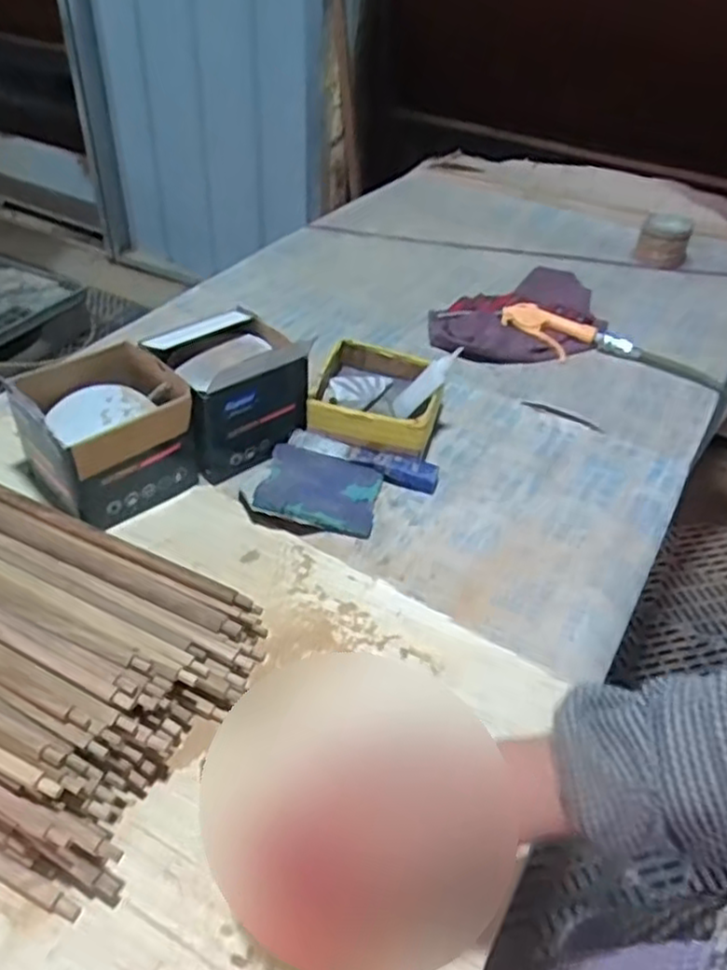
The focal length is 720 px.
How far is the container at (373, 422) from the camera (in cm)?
84.5
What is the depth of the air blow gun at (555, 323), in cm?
101.7
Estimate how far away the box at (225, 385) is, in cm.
79.5
